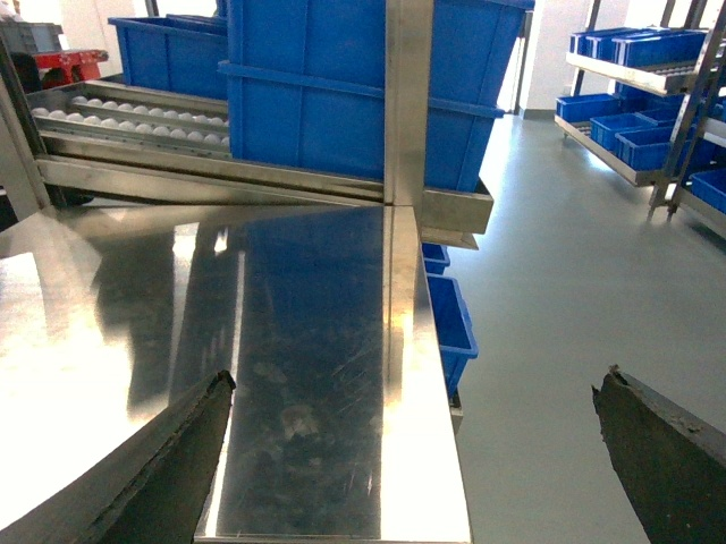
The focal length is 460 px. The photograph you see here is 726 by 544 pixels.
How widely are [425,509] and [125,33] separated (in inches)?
50.85

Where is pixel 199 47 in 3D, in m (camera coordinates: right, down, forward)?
(-0.439, -0.600, 1.149)

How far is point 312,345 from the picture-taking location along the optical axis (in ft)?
1.436

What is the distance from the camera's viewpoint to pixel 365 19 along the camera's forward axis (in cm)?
69.5

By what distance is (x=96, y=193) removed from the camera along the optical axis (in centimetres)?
76.8

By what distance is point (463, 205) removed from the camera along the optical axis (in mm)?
804

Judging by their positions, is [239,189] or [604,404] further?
[239,189]

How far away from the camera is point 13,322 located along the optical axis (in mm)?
462

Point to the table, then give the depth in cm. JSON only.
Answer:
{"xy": [318, 340], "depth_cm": 44.3}

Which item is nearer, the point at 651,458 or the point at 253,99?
the point at 651,458

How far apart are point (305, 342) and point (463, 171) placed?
0.505 m

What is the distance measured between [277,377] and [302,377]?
2.2 centimetres

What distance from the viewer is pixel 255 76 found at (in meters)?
0.737

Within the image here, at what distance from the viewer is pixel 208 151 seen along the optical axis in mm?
916

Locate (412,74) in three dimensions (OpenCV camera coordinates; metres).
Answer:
(0.059, -0.298, 0.649)

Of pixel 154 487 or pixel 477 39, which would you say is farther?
pixel 477 39

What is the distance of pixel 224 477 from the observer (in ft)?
1.018

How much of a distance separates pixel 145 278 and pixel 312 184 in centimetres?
33.7
